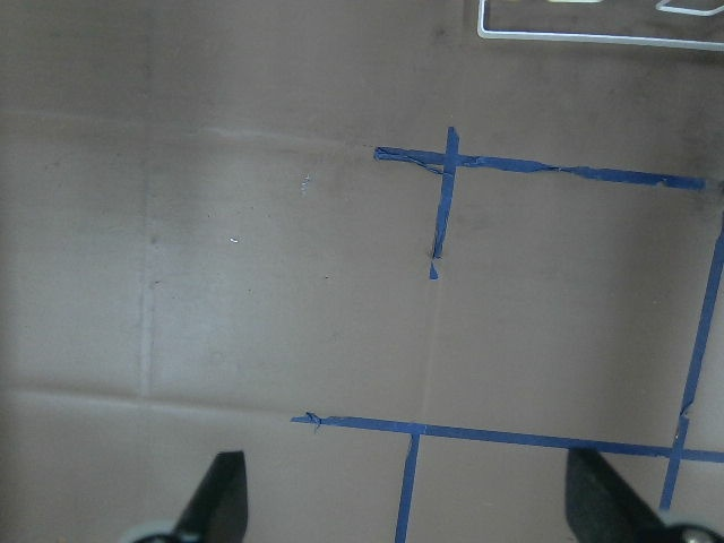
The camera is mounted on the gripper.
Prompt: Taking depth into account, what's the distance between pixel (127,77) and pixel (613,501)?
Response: Around 17.8 inches.

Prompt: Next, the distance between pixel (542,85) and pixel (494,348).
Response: Around 8.9 inches.

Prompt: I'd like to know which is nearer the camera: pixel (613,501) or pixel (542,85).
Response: Pixel (613,501).

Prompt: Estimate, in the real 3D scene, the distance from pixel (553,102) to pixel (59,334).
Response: Around 18.5 inches.

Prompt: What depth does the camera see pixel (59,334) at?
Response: Around 18.4 inches.

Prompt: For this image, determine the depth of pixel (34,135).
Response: Around 17.3 inches.

